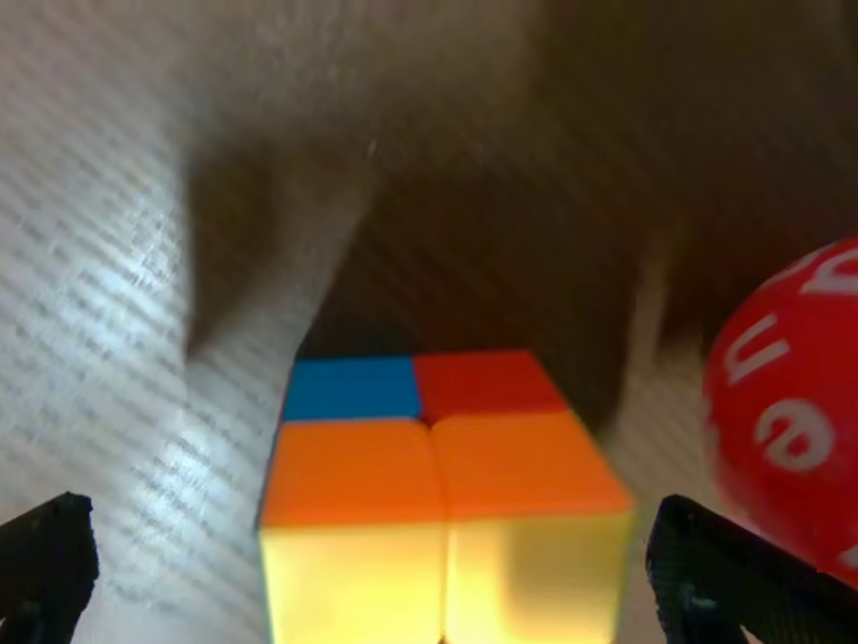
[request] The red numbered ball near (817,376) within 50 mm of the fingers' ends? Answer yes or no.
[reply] No.
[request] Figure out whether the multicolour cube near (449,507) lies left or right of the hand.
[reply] Right.
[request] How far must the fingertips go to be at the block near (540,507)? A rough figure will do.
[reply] 3 cm.
